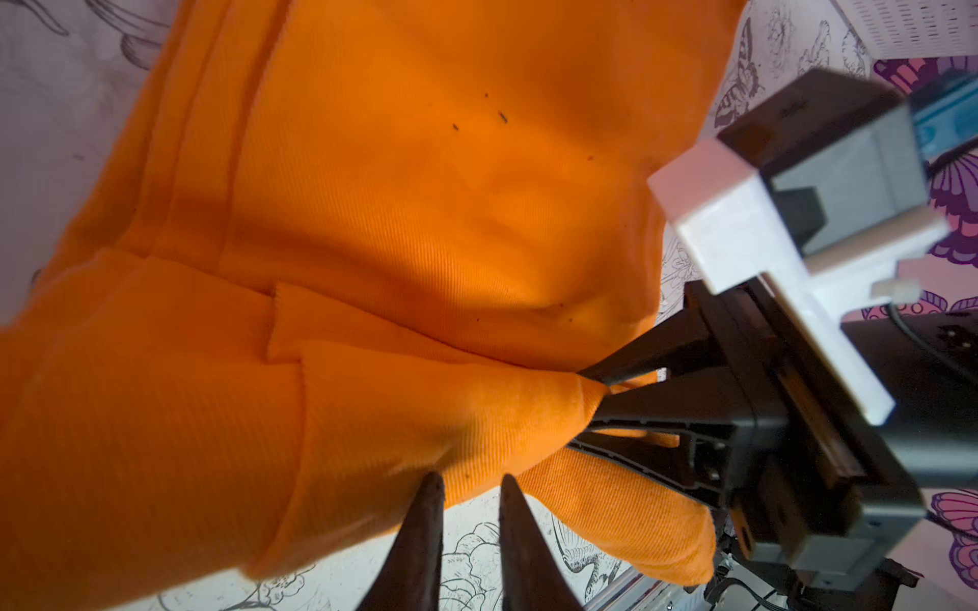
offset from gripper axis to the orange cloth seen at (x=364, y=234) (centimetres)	4 to the left and 5 up
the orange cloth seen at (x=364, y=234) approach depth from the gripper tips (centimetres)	5
